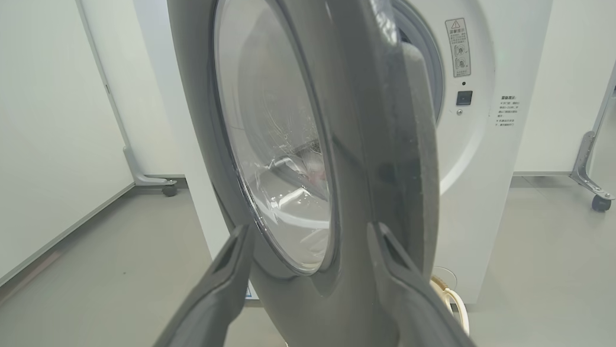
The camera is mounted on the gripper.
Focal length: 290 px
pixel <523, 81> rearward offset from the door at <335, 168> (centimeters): 28.1
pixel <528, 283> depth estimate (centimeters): 67.6
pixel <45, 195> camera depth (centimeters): 88.2
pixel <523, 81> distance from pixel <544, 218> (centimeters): 74.9
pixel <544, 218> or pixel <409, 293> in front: pixel <409, 293>
